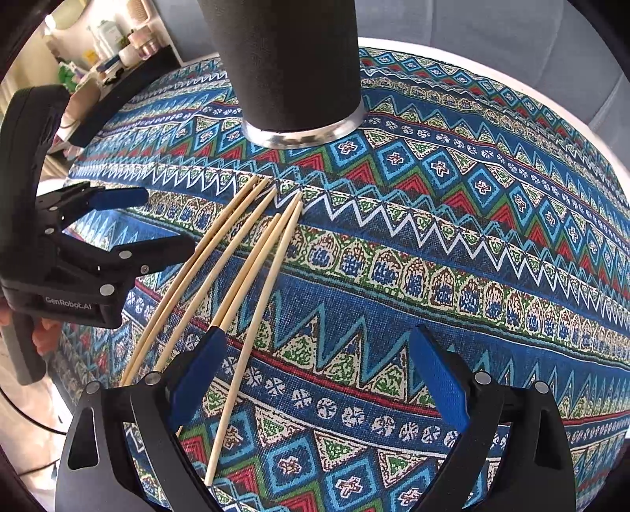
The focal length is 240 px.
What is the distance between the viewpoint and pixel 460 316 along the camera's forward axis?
0.375ft

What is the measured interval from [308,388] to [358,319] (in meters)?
0.045

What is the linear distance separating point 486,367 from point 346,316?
0.088m

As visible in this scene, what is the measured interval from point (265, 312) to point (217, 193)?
0.101 meters

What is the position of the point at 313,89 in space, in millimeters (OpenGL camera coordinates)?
(-1, 118, -136)

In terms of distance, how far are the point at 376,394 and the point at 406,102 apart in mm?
244

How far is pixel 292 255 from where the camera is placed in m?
0.141

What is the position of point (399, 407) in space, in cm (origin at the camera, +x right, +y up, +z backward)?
(4.3, -7.4, -10.3)

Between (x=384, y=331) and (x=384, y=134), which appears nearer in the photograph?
(x=384, y=331)

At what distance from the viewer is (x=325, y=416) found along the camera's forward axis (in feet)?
0.347

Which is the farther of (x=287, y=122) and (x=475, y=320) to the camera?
(x=287, y=122)

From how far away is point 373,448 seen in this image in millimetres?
95

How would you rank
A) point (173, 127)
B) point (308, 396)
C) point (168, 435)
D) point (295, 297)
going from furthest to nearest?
point (173, 127)
point (295, 297)
point (308, 396)
point (168, 435)

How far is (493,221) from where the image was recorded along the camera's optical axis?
0.131 m

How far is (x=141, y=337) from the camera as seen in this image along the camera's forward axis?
132 mm

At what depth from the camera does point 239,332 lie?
12.8 centimetres

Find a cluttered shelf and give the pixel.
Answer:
(114, 43)

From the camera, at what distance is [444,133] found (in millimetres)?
165
